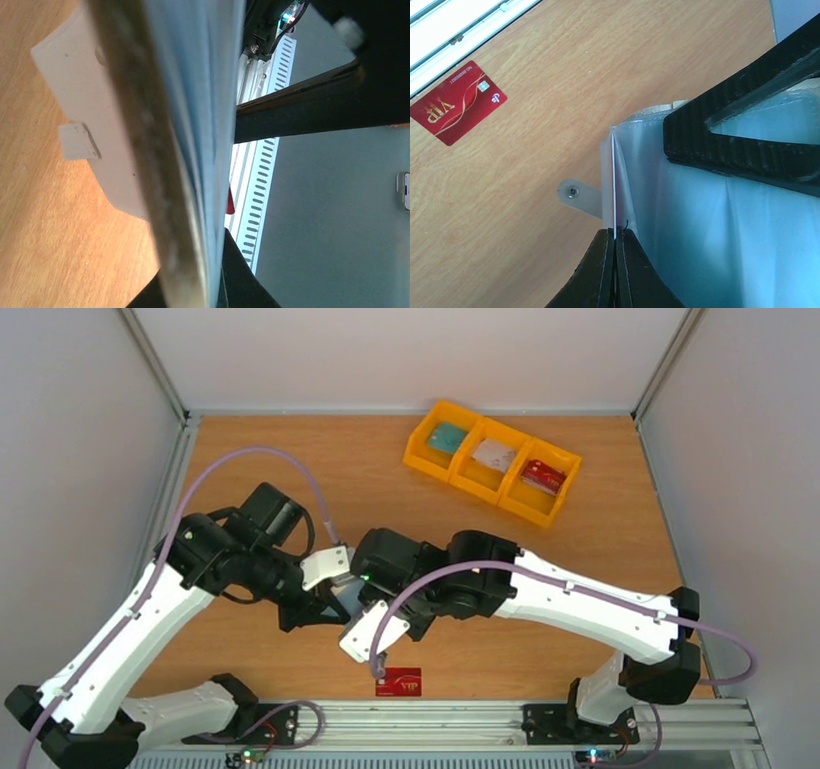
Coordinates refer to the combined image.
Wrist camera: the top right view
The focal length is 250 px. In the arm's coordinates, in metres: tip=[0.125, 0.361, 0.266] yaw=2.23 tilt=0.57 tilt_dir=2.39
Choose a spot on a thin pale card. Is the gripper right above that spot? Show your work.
Thin pale card: at (614, 179)
Going straight down, the gripper lands at: (501, 116)
Offset right in the image ≈ 0.007 m
Offset up in the image ≈ 0.019 m (as if seen from straight overhead; perspective puts the point's pixel below the landing spot)
Image right, in the arm's axes = (cos(yaw), sin(yaw)) = (cos(2.23), sin(2.23)) = (-0.612, 0.790)
Image up, in the arm's axes = (-sin(yaw), cos(yaw)) = (-0.790, -0.612)
Move = offset right · image right + offset up · image up = 0.007 · (-0.612, 0.790) + 0.019 · (-0.790, -0.612) = (-0.019, -0.006) m
New position = tip + move = (0.125, 0.361) + (-0.019, -0.006) = (0.106, 0.355) m
Distance to move = √((-0.019)² + (-0.006)²) = 0.01992 m
Lined up (within 0.02 m)? 0.01992 < 0.02, so yes
